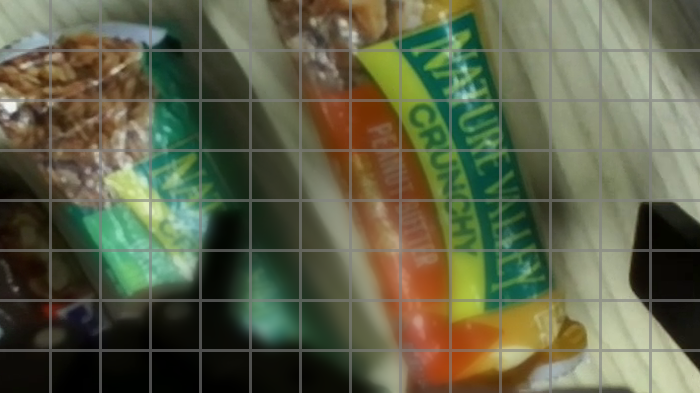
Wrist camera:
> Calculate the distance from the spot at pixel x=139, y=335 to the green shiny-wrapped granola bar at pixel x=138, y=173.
0.058 metres
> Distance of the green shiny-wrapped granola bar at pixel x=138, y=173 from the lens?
0.160 metres
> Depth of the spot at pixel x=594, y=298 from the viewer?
0.192 metres
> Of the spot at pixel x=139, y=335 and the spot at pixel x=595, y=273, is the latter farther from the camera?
Yes
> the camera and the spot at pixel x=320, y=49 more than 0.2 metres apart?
No
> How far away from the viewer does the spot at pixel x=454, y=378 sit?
0.176 metres
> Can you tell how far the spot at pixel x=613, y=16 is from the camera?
0.163 metres
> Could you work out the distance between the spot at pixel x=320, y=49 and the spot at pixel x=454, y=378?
0.085 metres
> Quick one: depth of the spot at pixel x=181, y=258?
0.168 metres
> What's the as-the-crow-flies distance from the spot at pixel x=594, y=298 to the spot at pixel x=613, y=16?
0.072 metres
